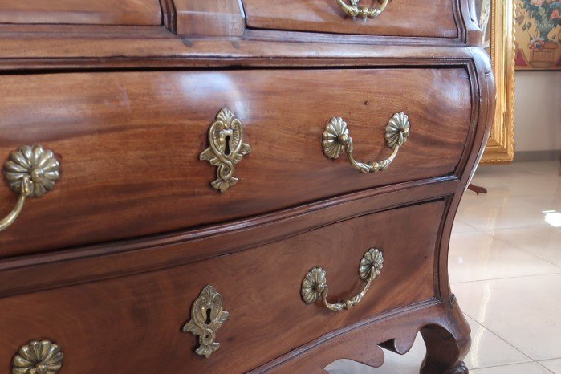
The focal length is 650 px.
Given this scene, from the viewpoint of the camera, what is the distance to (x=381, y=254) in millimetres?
1147

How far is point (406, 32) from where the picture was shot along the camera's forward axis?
1.07 metres

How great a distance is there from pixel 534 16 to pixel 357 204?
363 centimetres

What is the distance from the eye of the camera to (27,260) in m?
0.70

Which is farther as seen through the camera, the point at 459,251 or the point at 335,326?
the point at 459,251

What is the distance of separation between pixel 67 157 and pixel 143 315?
242mm

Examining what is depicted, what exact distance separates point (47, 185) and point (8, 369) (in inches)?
9.1

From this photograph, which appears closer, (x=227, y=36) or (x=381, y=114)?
(x=227, y=36)

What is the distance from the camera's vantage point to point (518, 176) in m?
3.99

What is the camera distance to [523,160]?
4480 millimetres

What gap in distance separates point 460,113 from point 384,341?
442 mm

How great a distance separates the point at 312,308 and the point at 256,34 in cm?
45

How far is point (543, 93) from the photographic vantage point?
4373mm

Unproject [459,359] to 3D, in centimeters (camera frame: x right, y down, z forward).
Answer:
(38, 37, 138)

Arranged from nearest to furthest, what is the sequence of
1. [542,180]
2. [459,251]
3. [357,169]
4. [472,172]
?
[357,169]
[472,172]
[459,251]
[542,180]

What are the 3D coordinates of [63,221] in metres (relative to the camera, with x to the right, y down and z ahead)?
(-0.24, 0.04, 0.71)

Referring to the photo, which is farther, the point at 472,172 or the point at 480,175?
the point at 480,175

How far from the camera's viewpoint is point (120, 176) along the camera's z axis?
74cm

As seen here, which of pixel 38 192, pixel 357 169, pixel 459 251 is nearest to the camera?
pixel 38 192

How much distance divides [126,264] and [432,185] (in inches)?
24.3

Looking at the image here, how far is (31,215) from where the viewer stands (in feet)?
2.26

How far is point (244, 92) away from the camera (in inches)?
33.1

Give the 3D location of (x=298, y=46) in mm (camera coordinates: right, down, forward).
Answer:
(24, -192, 900)
